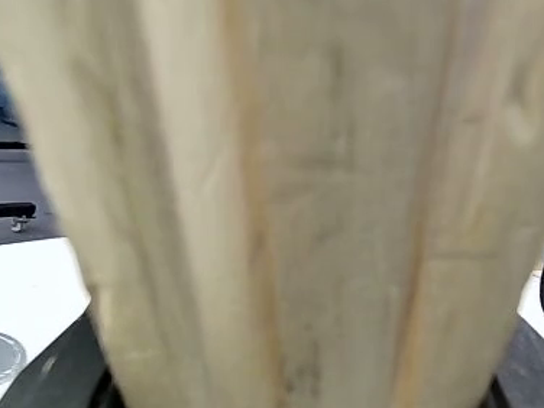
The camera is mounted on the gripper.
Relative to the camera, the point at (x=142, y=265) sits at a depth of 2.5 inches.
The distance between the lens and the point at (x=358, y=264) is 2.4 inches.
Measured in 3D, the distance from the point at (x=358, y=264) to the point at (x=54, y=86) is 1.8 inches.
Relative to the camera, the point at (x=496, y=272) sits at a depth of 2.4 inches.
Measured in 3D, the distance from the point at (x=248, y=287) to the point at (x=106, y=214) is 0.9 inches.
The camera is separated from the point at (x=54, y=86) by 2.3 inches.
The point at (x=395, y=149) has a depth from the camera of 2.2 inches.
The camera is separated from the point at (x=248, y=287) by 2.5 inches.
